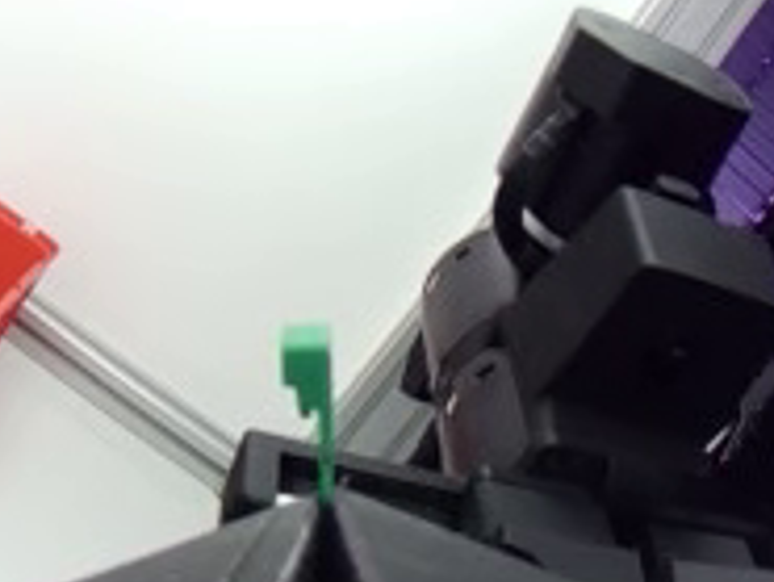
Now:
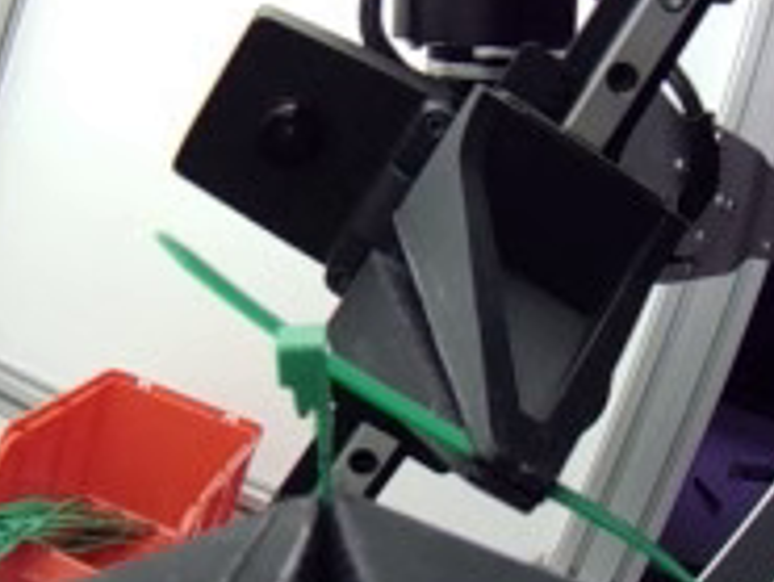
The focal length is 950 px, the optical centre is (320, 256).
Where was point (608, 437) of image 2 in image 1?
[392, 347]
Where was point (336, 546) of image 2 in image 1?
on the gripper
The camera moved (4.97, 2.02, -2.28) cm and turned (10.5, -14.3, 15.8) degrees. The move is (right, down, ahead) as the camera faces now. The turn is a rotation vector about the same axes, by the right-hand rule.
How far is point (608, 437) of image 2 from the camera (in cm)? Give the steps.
In image 1: (392, 347)
Lens distortion: too large to triangulate
Estimated depth ≈ 75.6 cm
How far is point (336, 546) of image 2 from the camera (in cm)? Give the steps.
In image 1: it moves with the camera, so can't triangulate
Estimated depth ≈ 9.1 cm
